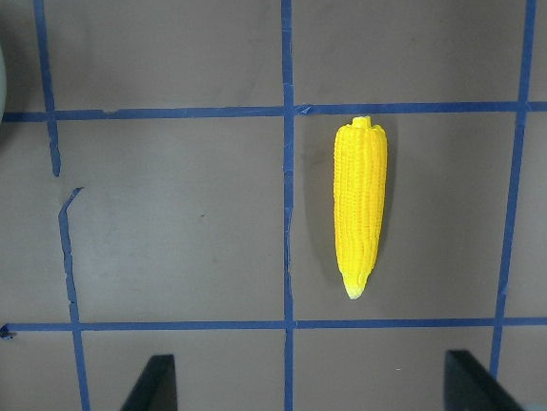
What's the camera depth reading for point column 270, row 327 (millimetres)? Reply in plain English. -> The z-distance from the camera to point column 270, row 327 is 501 mm.
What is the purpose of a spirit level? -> A spirit level is used to check whether a surface is perfectly horizontal or vertical.
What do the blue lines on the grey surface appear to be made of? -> The blue lines appear to be made of adhesive tape.
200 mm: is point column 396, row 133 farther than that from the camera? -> Yes
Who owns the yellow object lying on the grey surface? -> The photograph does not show who owns the yellow object, so this cannot be determined.
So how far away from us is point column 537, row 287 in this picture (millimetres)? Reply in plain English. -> In camera coordinates, point column 537, row 287 has a depth of 487 mm.
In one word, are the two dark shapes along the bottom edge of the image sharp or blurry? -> Blurry
